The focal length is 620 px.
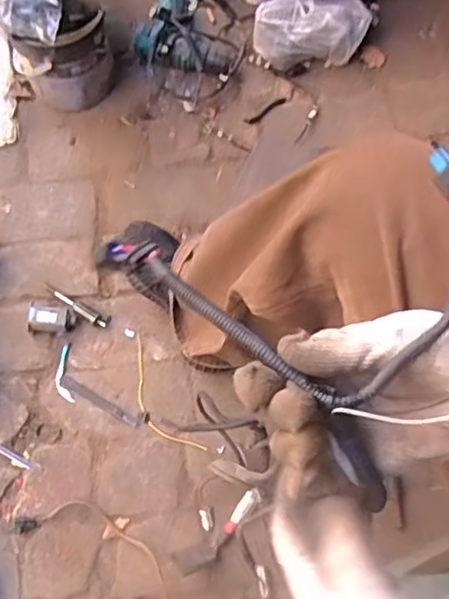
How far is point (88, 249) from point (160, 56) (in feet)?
1.15

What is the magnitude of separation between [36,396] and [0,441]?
87mm

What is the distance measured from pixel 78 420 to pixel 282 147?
558mm

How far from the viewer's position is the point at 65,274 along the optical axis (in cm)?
100.0

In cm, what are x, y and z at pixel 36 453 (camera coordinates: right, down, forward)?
(-28.7, 23.7, 89.8)

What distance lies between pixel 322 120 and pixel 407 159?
24.01 inches

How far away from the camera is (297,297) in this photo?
629 mm

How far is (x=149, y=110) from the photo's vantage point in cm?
113.7

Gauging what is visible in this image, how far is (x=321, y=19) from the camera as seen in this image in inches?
42.82

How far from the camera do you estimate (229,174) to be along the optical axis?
1.09 metres

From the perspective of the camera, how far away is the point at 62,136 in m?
1.10

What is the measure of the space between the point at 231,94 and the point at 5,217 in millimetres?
443

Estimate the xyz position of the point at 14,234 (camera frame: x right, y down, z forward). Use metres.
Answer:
(-0.352, -0.103, 1.032)

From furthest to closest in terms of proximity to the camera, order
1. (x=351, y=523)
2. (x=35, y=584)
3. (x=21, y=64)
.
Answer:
(x=21, y=64) → (x=35, y=584) → (x=351, y=523)

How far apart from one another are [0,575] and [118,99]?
31.62 inches

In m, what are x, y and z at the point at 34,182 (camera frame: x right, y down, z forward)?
(-0.327, -0.194, 1.074)

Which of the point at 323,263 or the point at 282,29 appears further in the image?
the point at 282,29

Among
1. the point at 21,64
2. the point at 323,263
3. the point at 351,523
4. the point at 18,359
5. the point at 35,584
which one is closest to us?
the point at 351,523

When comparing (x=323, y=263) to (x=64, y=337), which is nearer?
(x=323, y=263)

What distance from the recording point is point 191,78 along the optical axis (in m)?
1.12

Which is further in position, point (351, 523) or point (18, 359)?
point (18, 359)

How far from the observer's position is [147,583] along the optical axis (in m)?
0.82

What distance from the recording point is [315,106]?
1115 millimetres
